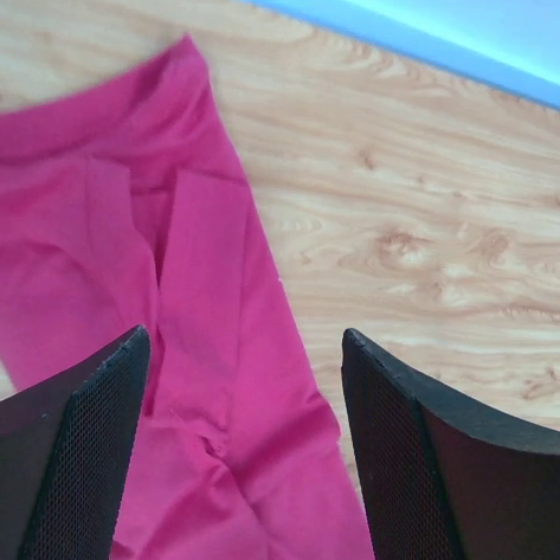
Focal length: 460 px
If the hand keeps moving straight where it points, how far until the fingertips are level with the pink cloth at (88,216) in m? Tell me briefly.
It's 0.11 m.
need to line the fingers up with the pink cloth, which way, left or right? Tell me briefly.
For the pink cloth, it's left.
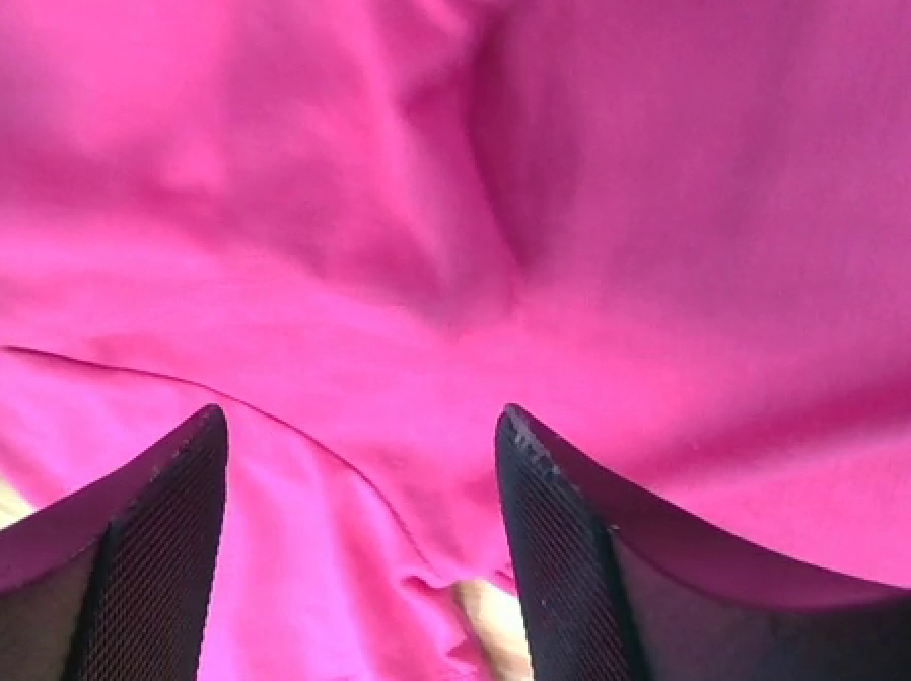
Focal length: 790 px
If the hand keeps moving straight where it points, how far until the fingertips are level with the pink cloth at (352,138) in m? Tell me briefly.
It's 0.05 m.
